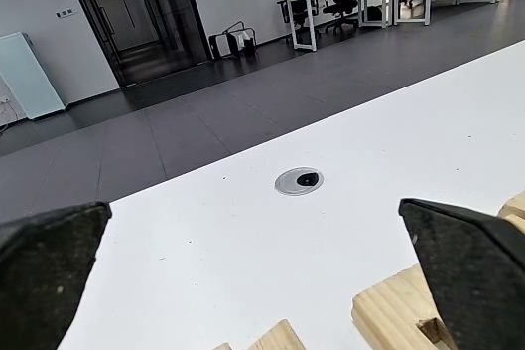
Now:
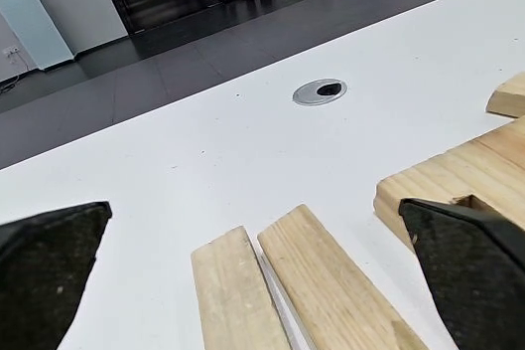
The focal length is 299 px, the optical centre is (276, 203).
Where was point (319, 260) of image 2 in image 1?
out of view
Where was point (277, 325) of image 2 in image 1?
out of view
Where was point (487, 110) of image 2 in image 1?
hidden
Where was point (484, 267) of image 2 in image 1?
on the gripper
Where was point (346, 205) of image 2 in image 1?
[326, 313]
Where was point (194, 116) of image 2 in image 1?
[182, 199]
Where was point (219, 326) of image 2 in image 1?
out of view
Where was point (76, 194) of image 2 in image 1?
hidden
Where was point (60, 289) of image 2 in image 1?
on the gripper
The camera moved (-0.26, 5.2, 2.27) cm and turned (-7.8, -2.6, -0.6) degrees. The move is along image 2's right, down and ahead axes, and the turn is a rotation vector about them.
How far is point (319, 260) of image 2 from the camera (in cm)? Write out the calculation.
In image 1: out of view, so can't triangulate
Depth by eye ≈ 16.4 cm
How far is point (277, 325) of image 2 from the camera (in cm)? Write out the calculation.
In image 1: out of view, so can't triangulate
Depth by eye ≈ 14.2 cm
